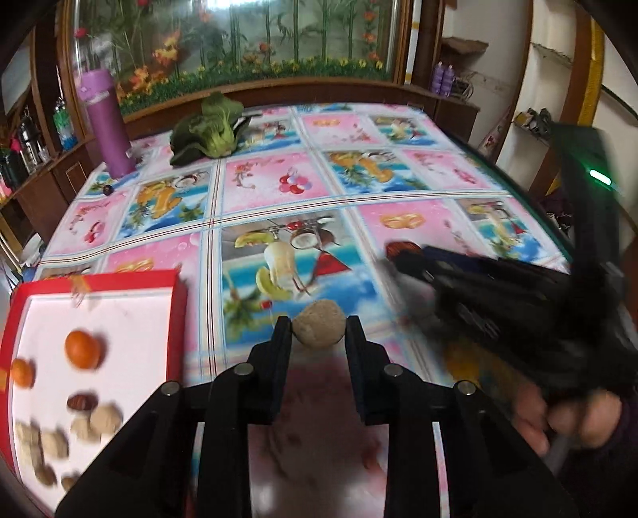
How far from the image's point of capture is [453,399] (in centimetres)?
6.1

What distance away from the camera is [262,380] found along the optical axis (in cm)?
7.5

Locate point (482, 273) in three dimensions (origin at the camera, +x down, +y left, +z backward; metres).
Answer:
(0.007, -0.114, -0.140)

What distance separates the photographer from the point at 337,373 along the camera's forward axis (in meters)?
0.151

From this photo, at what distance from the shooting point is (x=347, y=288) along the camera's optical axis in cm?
19.5

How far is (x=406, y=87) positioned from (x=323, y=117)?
3.711 feet

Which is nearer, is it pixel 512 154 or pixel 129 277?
pixel 129 277

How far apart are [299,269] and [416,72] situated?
167.8 cm

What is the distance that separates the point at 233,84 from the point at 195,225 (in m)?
1.108

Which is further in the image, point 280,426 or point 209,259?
point 209,259

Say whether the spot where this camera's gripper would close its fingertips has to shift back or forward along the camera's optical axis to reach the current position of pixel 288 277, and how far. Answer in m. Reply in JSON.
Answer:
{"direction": "forward", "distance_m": 0.069}

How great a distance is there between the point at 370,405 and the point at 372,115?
21.41 inches

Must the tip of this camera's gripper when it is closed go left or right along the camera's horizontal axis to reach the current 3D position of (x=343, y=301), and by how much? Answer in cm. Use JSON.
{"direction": "right", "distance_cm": 2.2}

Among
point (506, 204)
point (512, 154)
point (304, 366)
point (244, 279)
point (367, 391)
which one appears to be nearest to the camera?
point (367, 391)

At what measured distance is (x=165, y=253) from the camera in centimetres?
21.1

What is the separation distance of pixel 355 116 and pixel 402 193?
0.272m

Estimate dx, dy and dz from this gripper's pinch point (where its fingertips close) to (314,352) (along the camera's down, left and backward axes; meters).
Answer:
(0.027, 0.001, -0.030)

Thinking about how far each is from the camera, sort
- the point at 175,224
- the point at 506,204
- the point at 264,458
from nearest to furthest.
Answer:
the point at 264,458 < the point at 175,224 < the point at 506,204

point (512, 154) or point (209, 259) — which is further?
point (512, 154)

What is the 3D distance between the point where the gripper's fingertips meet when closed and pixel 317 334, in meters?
0.019

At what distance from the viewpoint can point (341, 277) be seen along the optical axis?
0.661 ft

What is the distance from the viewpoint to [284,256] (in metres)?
0.214

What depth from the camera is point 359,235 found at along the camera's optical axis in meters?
0.233

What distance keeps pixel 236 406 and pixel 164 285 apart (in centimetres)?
15.3

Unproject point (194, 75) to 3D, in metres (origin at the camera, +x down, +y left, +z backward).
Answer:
(-0.915, 0.594, -0.820)

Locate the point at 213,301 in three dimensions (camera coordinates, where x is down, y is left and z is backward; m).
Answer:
(0.031, 0.082, -0.182)

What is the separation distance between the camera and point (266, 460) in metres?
0.111
